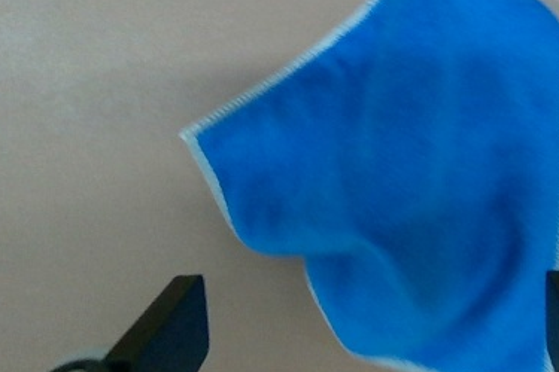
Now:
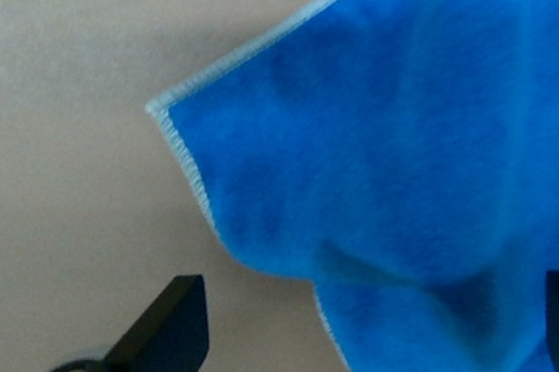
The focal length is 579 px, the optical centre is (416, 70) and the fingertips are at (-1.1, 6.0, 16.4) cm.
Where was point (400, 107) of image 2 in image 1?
[361, 131]
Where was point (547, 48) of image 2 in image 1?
[468, 87]
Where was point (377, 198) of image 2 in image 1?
[348, 196]
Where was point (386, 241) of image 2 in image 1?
[354, 225]
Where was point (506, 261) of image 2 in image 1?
[442, 240]
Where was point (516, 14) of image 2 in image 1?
[443, 63]
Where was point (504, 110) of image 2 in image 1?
[435, 133]
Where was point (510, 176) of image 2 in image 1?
[442, 179]
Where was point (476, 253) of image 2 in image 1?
[419, 235]
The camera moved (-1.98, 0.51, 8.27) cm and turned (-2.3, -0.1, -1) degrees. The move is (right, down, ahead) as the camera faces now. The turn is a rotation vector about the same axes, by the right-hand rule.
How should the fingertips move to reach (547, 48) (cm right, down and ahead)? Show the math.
Same point in image 1: (468, 87)
Lens distortion: small
With the camera's turn undone = (468, 87) rotated by (2.3, 0.1, 1) degrees = (469, 65)
Disparity in x = 469 - 547 = -78 px
Pixels from centre = 469 - 416 = 53 px
Depth = (focal length × move right - pixels from centre × move ahead) / disparity = (579 × (-1.98) - 53 × 8.27) / (-78) = (-1146.42 - 438.31) / (-78) = -1584.73 / (-78) = 20.3 cm
Right of the camera = (x - centre x) × depth / focal length = (547 - 416) × 20.3 / 579 = 4.6 cm
Down from the camera = (y - centre y) × depth / focal length = (48 - 70) × 20.3 / 579 = -0.8 cm
Offset = (right, down, depth) - fingertips = (4.6, -0.8, 20.3) - (-1.1, 6.0, 16.4) = (5.7, -6.8, 3.9) cm
Between the fingers? no
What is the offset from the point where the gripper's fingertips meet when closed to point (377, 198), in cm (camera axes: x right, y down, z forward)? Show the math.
Same point in image 1: (348, 196)
Lens distortion: small
With the camera's turn undone = (348, 196) rotated by (2.3, 0.1, 1) degrees = (348, 171)
Disparity in x = 348 - 377 = -29 px
Pixels from centre = 348 - 416 = -68 px
Depth = (focal length × move right - pixels from centre × move ahead) / disparity = (579 × (-1.98) - (-68) × 8.27) / (-29) = (-1146.42 - (-562.36)) / (-29) = -584.06 / (-29) = 20.1 cm
Right of the camera = (x - centre x) × depth / focal length = (377 - 416) × 20.1 / 579 = -1.4 cm
Down from the camera = (y - centre y) × depth / focal length = (198 - 70) × 20.1 / 579 = 4.4 cm
Offset = (right, down, depth) - fingertips = (-1.4, 4.4, 20.1) - (-1.1, 6.0, 16.4) = (-0.3, -1.6, 3.7) cm
Between the fingers? no
